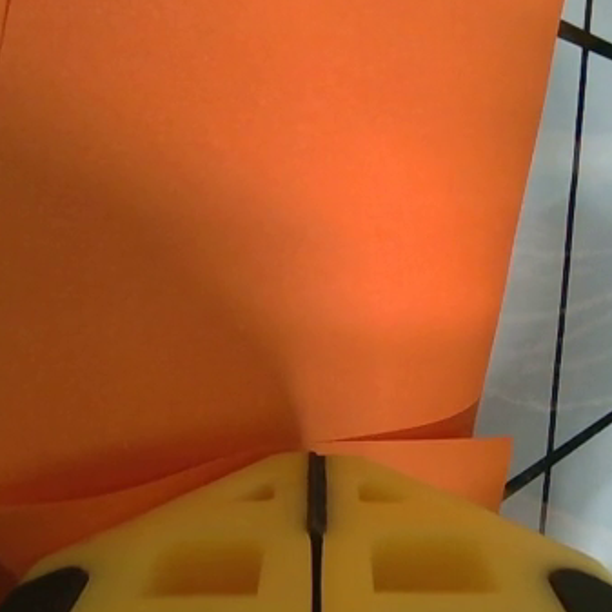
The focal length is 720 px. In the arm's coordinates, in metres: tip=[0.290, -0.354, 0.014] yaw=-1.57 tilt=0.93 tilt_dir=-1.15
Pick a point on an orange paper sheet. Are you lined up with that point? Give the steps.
Orange paper sheet: at (275, 115)
Going straight down, the gripper lands at: (277, 473)
Gap right in the image ≈ -0.003 m
Gap up in the image ≈ 0.048 m
Image right, in the arm's axes = (cos(yaw), sin(yaw)) = (cos(-1.57), sin(-1.57)) = (0.001, -1.000)
Image up, in the arm's axes = (-sin(yaw), cos(yaw)) = (1.000, 0.001)
Move = gap right · image right + gap up · image up = -0.003 · (0.001, -1.000) + 0.048 · (1.000, 0.001) = (0.048, 0.003) m
Target = tip + move = (0.290, -0.354) + (0.048, 0.003) = (0.338, -0.351) m
Length of the move = √(0.048² + 0.003²) = 0.048 m
Lined up (within 0.02 m)? 0.048 ≥ 0.02, so no
